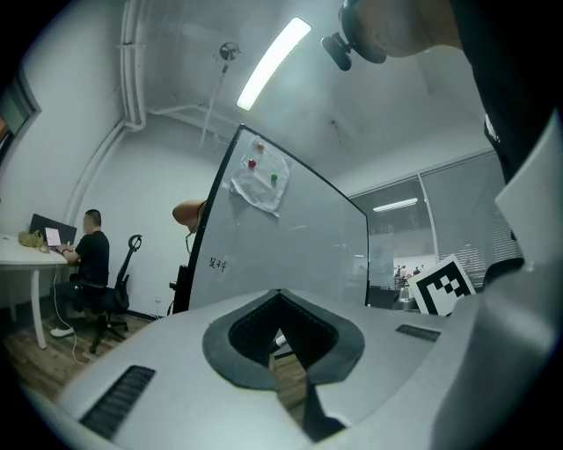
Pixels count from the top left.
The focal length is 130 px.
Would the whiteboard at pixel (291, 255) be more than 47 inches from the camera in this shot?
Nope
Assess if pixel (336, 264) is at a larger distance from the camera than pixel (341, 107).
Nope
Estimate the camera's range to pixel (325, 307). No need to be exact.
Approximately 3 inches
What is the distance between the camera and pixel (292, 343)? No need to be exact.
Approximately 3 inches
Find the depth of pixel (229, 274). No need to be exact.
Approximately 14 inches
Can you tell how far pixel (181, 157) is from the camera? No need to be exact.
Approximately 71 inches
Estimate depth: pixel (396, 283). No need to be exact.
Approximately 47 inches
